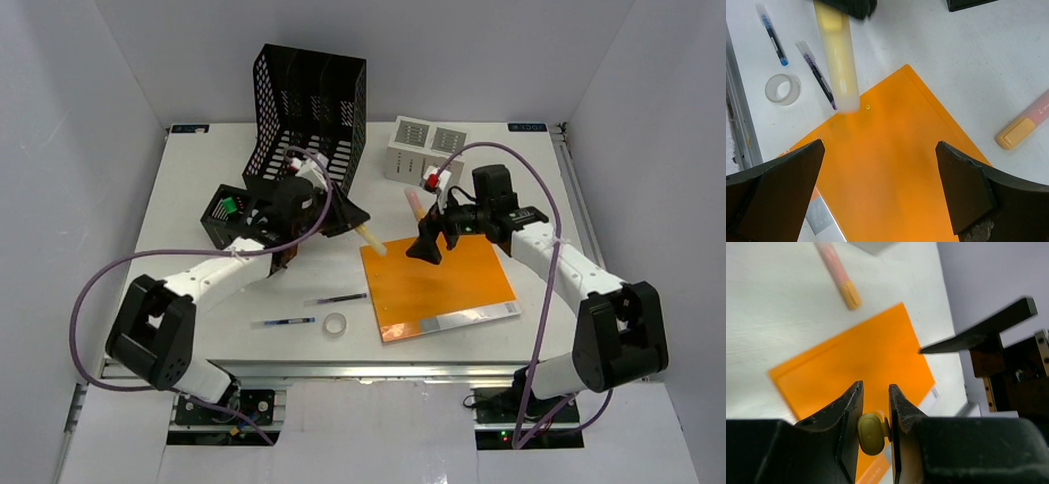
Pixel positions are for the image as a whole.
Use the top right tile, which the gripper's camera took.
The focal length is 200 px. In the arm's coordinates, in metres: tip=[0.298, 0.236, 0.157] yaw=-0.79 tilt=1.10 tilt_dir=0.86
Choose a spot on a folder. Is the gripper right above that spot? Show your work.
Folder: at (892, 171)
Where the gripper would land: (897, 155)
Gap right in the picture: about -0.007 m
Gap up in the picture: about -0.023 m
Picture right, in the arm's axes = (cos(yaw), sin(yaw)) = (cos(-0.79), sin(-0.79)) = (0.704, -0.710)
Picture up, in the arm's axes = (-sin(yaw), cos(yaw)) = (0.710, 0.704)
Move = gap right * picture right + gap up * picture up = -0.007 * (0.704, -0.710) + (-0.023) * (0.710, 0.704) = (-0.021, -0.011) m
Goal = tip + move = (0.298, 0.236) + (-0.021, -0.011) = (0.277, 0.225) m
Length of the move = sqrt((-0.021)^2 + (-0.011)^2) = 0.024 m
Lined up (within 0.02 m)? 0.024 >= 0.02, so no
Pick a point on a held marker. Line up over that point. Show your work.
Held marker: at (838, 55)
Where the gripper would land: (897, 155)
Gap right in the picture: about -0.035 m
Gap up in the picture: about 0.076 m
Picture right, in the arm's axes = (cos(yaw), sin(yaw)) = (cos(-0.79), sin(-0.79)) = (0.704, -0.710)
Picture up, in the arm's axes = (-sin(yaw), cos(yaw)) = (0.710, 0.704)
Move = gap right * picture right + gap up * picture up = -0.035 * (0.704, -0.710) + 0.076 * (0.710, 0.704) = (0.029, 0.078) m
Goal = tip + move = (0.298, 0.236) + (0.029, 0.078) = (0.327, 0.314) m
Length of the move = sqrt(0.029^2 + 0.078^2) = 0.083 m
Lined up to begin with (within 0.02 m)? 0.083 >= 0.02, so no
